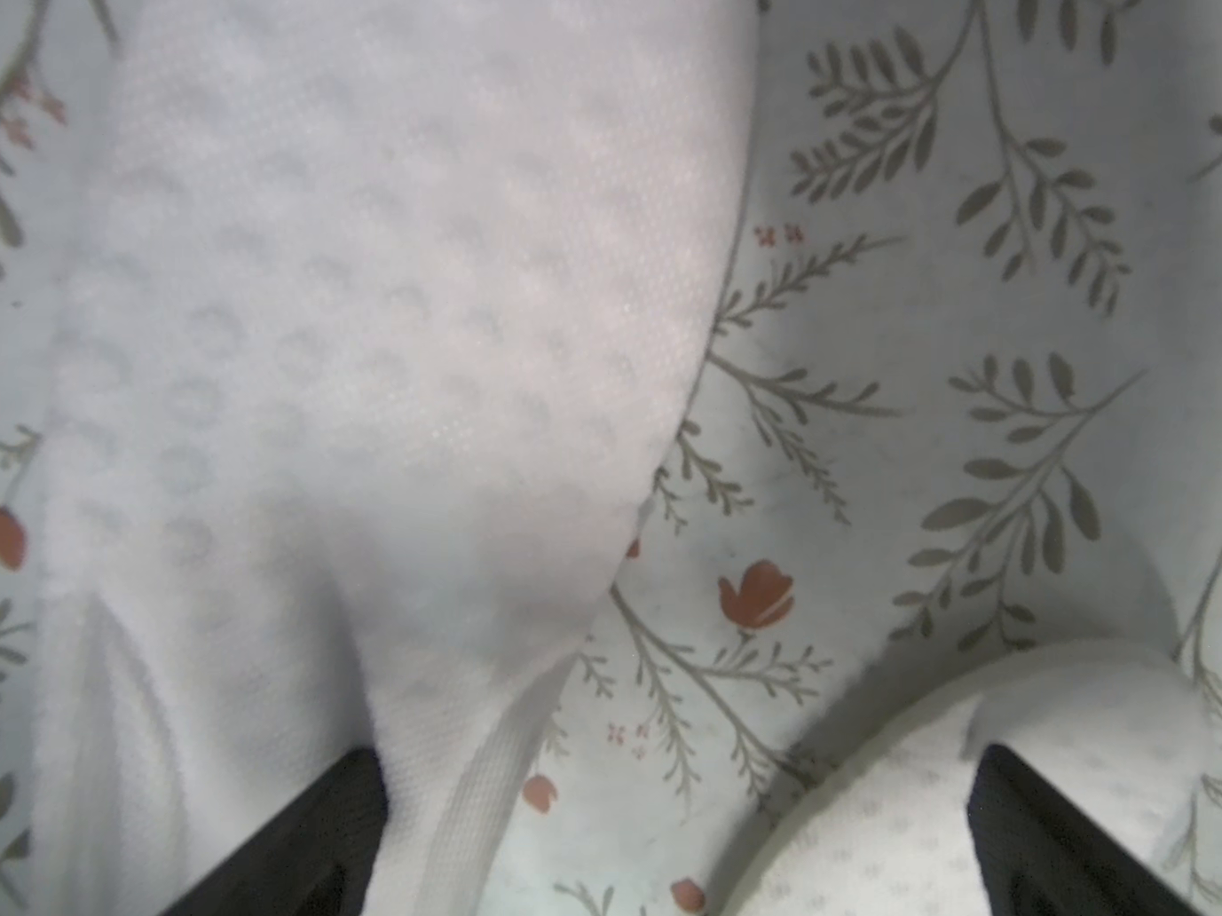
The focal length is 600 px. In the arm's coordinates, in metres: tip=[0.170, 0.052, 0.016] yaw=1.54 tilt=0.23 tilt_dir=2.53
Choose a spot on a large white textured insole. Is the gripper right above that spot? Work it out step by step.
Large white textured insole: pixel (396, 277)
Going straight down, the gripper lands at: (672, 754)
Offset right in the picture ≈ -0.034 m
Offset up in the picture ≈ 0.072 m
Picture right, in the arm's axes = (cos(yaw), sin(yaw)) = (cos(1.54), sin(1.54)) = (0.031, 1.000)
Picture up, in the arm's axes = (-sin(yaw), cos(yaw)) = (-1.000, 0.031)
Move = offset right · picture right + offset up · picture up = -0.034 · (0.031, 1.000) + 0.072 · (-1.000, 0.031) = (-0.073, -0.032) m
Target = tip + move = (0.170, 0.052) + (-0.073, -0.032) = (0.097, 0.020) m
Length of the move = √((-0.073)² + (-0.032)²) = 0.080 m
Lined up (within 0.02 m)? 0.080 ≥ 0.02, so no
